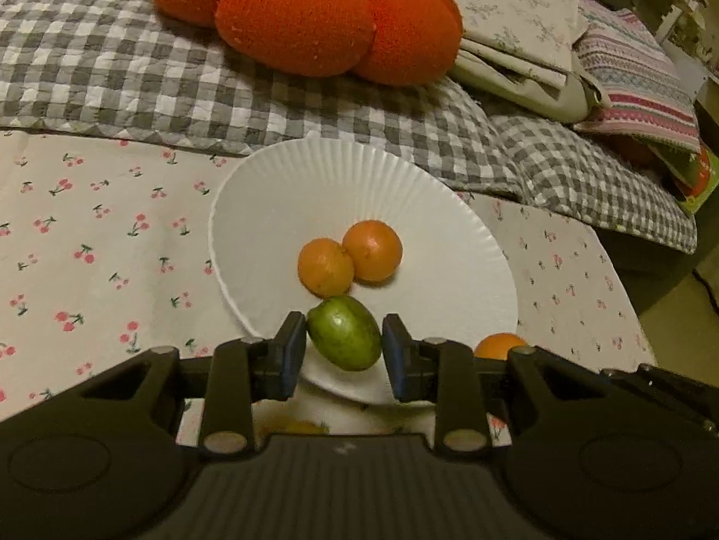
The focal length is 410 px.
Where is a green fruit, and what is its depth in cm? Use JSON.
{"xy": [345, 332], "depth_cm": 15.3}
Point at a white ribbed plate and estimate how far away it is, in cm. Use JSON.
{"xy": [295, 187], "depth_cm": 29.1}
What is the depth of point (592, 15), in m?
0.556
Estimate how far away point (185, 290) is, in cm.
23.1
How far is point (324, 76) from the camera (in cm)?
33.4
